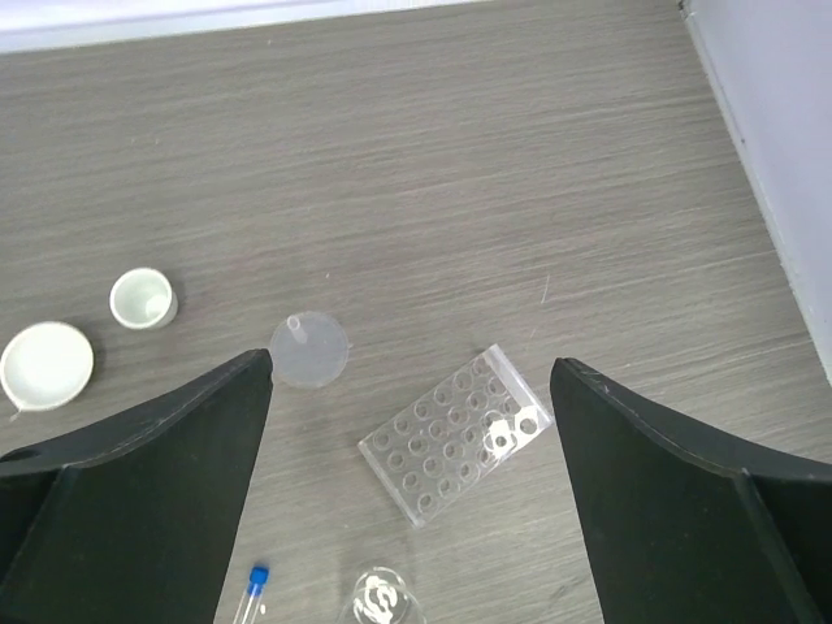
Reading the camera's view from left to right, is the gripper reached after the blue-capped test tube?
Yes.
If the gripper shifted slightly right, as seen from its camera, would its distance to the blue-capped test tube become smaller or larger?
Larger.
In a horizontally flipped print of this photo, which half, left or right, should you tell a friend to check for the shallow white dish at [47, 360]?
Right.
